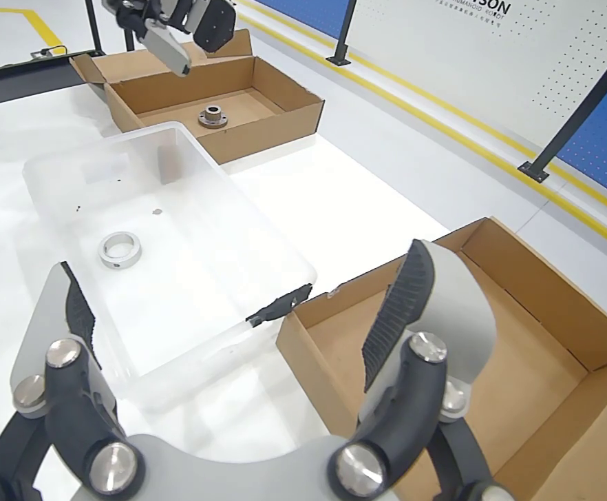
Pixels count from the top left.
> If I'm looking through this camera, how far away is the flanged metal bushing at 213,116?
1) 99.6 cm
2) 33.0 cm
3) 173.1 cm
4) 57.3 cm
4)
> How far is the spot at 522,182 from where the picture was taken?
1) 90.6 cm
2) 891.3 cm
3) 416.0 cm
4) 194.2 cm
4)
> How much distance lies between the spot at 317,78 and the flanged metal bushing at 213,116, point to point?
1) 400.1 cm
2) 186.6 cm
2)
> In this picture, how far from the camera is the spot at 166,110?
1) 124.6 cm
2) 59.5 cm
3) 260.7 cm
2)
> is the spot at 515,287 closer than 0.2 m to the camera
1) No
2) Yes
1)
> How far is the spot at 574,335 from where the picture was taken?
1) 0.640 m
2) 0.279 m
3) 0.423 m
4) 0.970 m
3)
